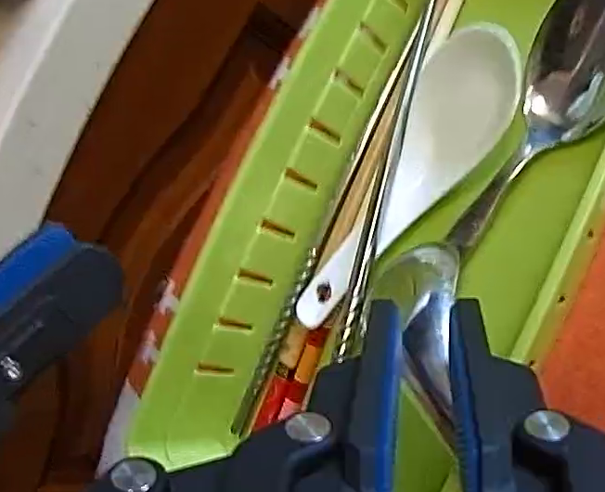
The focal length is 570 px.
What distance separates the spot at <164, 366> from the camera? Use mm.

Approximately 206 mm.

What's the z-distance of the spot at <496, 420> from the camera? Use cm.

About 8.5 cm from the camera.

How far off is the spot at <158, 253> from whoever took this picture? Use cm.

Approximately 35.4 cm.

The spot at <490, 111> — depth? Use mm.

The depth is 180 mm.

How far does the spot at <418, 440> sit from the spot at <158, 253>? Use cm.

It comes to 22.0 cm.

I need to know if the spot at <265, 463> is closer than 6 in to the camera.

Yep

